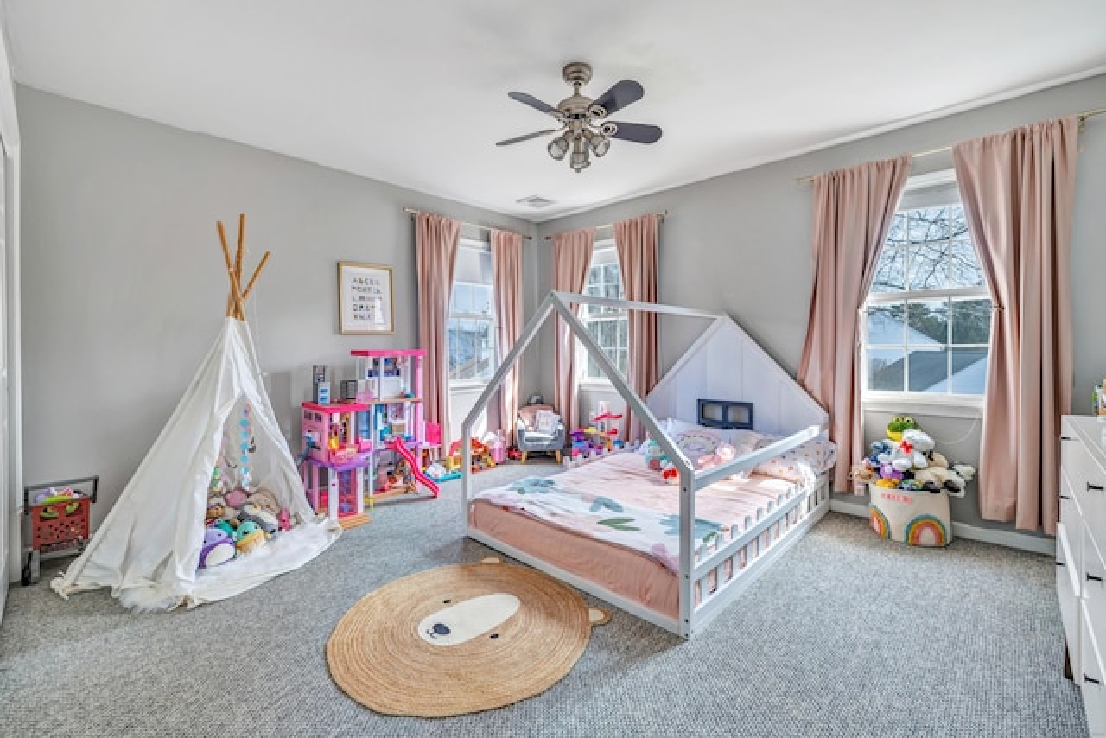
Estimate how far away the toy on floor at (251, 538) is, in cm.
277.0
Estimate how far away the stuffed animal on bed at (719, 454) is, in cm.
330.7
